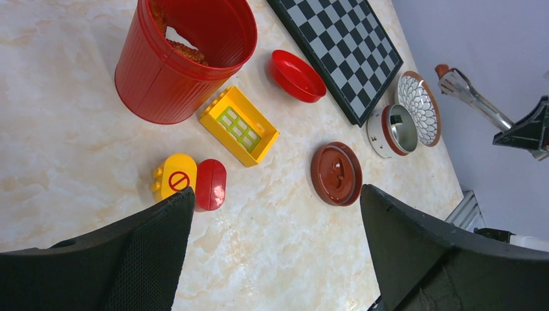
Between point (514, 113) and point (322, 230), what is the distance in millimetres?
679

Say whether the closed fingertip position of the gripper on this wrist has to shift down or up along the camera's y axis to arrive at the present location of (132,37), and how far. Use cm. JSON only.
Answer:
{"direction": "up", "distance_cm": 12.6}

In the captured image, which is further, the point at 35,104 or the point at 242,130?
the point at 242,130

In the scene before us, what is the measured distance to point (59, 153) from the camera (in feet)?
0.93

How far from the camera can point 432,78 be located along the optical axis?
0.88 metres

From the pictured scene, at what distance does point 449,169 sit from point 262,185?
0.66 m

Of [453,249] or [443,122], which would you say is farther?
[443,122]

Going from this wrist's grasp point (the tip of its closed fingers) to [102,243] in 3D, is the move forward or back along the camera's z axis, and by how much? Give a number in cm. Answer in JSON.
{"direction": "back", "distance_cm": 7.6}

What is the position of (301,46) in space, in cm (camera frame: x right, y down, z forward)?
(4.2, -20.7, 52.8)

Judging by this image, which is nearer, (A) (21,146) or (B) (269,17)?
(A) (21,146)

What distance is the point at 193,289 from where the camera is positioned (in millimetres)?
330

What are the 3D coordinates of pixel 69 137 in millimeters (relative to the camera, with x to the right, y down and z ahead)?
(-220, -19, 290)

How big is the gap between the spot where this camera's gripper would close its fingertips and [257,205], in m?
0.27

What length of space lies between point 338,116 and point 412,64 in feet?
1.43

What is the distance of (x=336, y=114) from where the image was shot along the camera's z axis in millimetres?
562

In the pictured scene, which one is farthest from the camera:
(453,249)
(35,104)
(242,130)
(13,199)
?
(242,130)

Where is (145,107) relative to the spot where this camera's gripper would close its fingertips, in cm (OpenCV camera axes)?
(-14.8, -7.3, 16.0)

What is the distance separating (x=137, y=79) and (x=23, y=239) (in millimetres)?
180

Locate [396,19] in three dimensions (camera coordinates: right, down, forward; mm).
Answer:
(351, -406, 830)

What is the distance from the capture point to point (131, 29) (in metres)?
0.25

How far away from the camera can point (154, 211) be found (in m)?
0.10

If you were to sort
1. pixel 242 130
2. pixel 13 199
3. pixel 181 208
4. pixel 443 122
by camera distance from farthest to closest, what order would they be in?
1. pixel 443 122
2. pixel 242 130
3. pixel 13 199
4. pixel 181 208

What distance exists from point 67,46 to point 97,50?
0.094ft

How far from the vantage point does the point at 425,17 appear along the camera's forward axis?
0.84 meters

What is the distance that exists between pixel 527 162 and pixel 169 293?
976 mm

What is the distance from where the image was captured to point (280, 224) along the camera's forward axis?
423 mm

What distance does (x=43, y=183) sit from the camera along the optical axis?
0.27 metres
